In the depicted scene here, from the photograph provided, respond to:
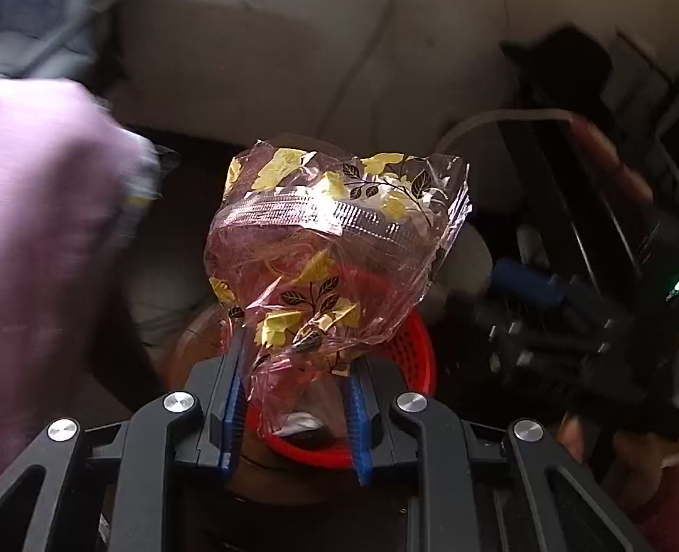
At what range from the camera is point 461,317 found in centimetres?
23.1

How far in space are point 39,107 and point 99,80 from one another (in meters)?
0.68

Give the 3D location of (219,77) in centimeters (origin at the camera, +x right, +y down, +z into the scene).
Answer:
(-30.9, -51.8, 88.4)

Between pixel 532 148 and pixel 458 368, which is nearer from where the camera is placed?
pixel 532 148

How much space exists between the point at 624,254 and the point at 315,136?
2.818 ft

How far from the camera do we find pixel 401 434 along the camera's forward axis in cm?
7.8

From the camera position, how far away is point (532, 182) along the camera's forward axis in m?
0.63

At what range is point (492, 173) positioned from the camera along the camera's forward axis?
1.16m

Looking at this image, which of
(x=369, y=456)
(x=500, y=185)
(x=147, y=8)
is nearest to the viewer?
(x=369, y=456)

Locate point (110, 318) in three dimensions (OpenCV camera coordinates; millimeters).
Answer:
(-225, 48, 335)

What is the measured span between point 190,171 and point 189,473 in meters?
1.20

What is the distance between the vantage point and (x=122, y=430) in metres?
0.07

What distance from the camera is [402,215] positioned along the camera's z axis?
0.10 metres

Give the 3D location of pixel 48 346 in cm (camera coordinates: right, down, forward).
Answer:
(-12.9, 3.6, 13.7)

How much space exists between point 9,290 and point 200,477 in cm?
12.2

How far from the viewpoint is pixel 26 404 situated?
0.392ft

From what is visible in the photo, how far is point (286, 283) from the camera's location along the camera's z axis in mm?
88

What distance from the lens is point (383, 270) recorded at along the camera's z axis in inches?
3.64

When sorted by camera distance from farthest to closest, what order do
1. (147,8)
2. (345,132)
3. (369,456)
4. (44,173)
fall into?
1. (345,132)
2. (147,8)
3. (44,173)
4. (369,456)

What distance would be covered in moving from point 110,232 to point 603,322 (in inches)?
12.18

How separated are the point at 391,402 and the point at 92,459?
67mm

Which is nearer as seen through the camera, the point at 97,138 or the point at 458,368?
the point at 97,138

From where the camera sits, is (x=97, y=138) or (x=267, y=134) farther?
(x=267, y=134)
